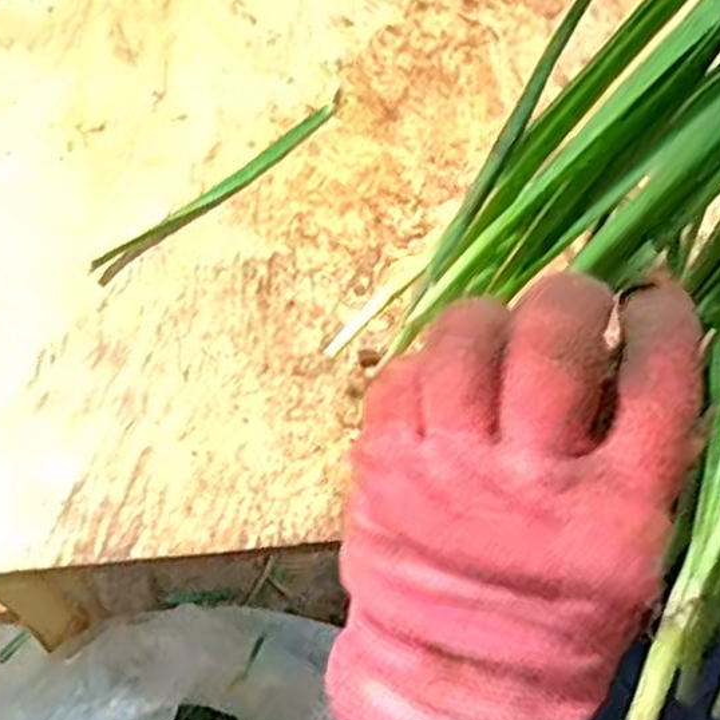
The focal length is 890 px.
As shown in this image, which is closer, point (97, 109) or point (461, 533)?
point (461, 533)

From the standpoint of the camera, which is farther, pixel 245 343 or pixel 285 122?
pixel 285 122

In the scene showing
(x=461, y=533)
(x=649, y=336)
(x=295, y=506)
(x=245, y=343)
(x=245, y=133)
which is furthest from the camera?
(x=245, y=133)

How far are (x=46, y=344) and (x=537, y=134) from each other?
0.675ft

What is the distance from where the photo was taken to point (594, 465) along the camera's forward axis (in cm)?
20.7

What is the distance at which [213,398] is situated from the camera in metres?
0.344

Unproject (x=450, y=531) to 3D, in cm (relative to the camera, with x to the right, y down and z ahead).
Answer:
(2.1, 4.1, 20.9)

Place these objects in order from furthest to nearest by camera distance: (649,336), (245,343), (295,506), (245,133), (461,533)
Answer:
(245,133)
(245,343)
(295,506)
(649,336)
(461,533)

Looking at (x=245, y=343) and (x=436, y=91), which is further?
(x=436, y=91)

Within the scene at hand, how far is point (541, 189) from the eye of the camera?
0.265 m

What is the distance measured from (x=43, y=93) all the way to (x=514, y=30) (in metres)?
0.232

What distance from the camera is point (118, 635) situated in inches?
20.04

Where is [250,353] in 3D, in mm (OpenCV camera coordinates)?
(-43, -2, 356)

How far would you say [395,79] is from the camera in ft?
1.432

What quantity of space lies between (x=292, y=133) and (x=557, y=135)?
170mm

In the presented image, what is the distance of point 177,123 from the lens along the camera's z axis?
0.421 metres

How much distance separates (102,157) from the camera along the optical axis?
0.408 m

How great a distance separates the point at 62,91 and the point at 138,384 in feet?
0.549

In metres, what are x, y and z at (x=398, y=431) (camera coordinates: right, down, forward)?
(0.009, 0.018, 0.223)

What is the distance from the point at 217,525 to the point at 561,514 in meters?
0.151

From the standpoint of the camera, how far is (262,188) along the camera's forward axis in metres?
0.401

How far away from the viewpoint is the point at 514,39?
0.453m

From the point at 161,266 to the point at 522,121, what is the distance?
0.166 meters
